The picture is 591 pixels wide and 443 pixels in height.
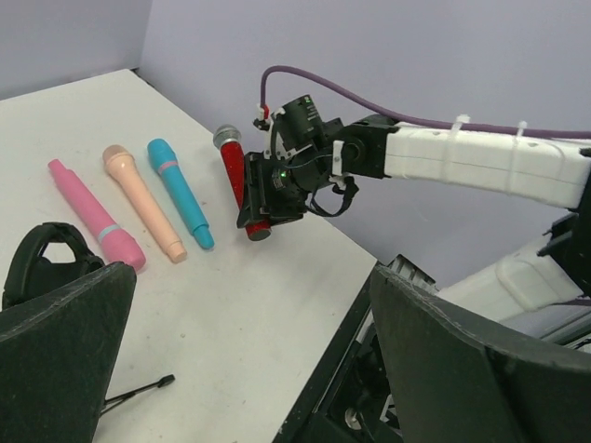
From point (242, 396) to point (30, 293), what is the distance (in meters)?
0.386

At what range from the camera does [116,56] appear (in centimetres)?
85.3

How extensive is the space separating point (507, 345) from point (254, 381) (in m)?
0.514

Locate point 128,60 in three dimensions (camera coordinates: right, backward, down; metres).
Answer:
(-0.382, -0.895, -0.368)

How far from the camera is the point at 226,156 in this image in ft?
2.254

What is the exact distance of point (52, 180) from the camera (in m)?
0.606

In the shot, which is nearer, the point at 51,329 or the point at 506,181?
the point at 51,329

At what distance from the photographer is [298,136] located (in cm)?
50.2

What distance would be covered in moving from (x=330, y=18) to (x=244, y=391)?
24.41 inches

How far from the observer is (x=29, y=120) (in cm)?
66.3

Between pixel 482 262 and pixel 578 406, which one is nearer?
pixel 578 406

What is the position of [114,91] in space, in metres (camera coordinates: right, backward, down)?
(-0.379, -0.817, -0.272)

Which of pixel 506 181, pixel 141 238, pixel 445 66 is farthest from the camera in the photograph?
pixel 445 66

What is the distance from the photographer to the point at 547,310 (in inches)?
29.92

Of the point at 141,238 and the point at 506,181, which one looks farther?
the point at 141,238

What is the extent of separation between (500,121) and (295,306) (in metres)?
0.446

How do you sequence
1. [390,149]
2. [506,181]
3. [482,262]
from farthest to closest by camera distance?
[482,262], [390,149], [506,181]

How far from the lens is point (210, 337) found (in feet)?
1.824

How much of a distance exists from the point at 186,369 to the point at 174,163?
35.8 cm

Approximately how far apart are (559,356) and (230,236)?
0.645 metres

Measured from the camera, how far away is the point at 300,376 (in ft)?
1.906

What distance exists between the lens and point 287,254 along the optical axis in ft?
2.393

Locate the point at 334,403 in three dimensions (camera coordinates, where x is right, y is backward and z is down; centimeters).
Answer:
(5.4, -57.2, 25.8)
